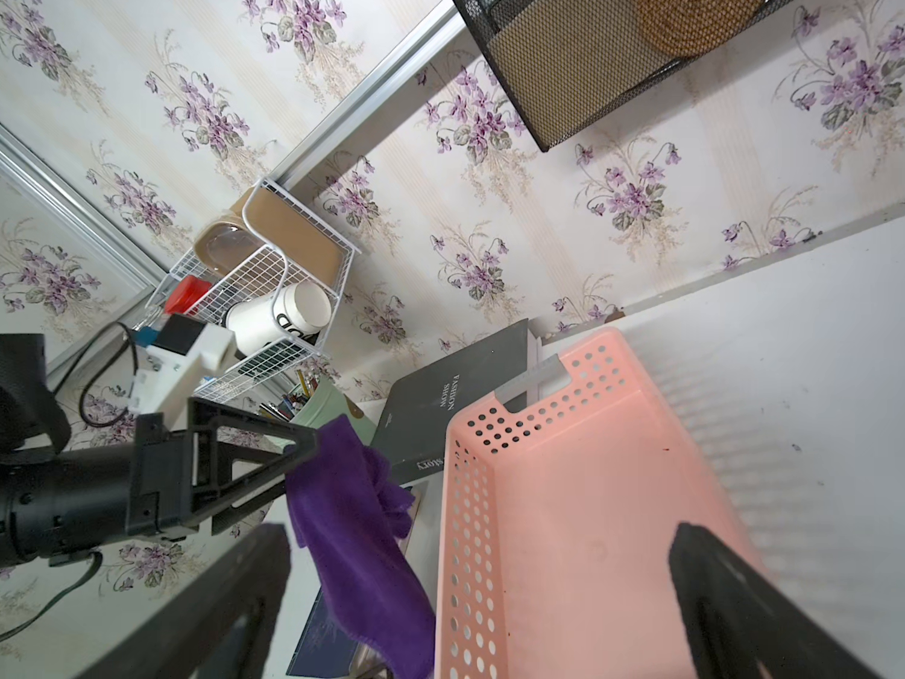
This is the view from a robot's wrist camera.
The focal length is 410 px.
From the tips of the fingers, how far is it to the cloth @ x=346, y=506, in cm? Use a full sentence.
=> The gap between the jaw tips and the cloth @ x=346, y=506 is about 23.8 cm.
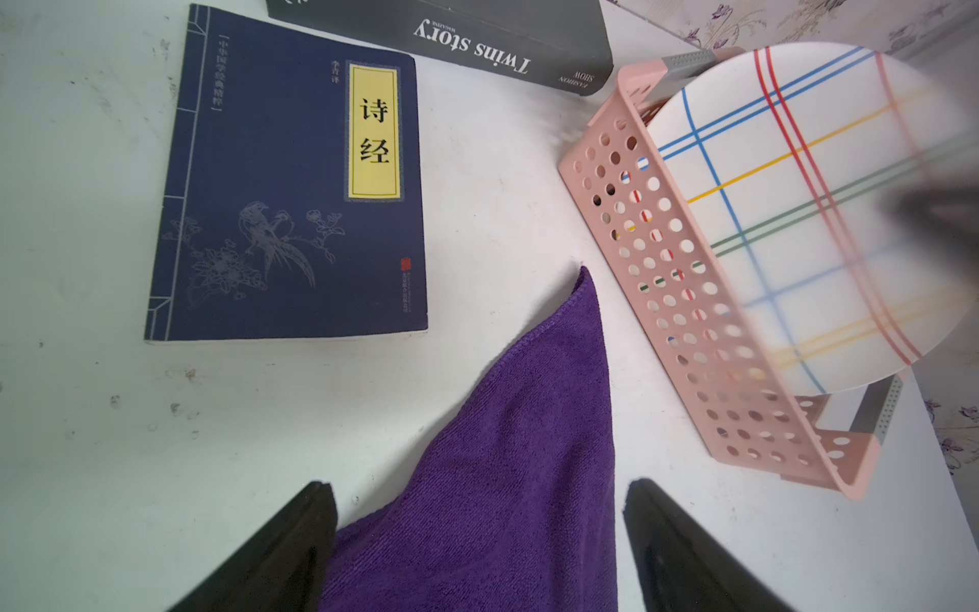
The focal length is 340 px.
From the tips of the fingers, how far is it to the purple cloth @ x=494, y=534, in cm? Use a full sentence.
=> The gap between the jaw tips and the purple cloth @ x=494, y=534 is about 11.8 cm.
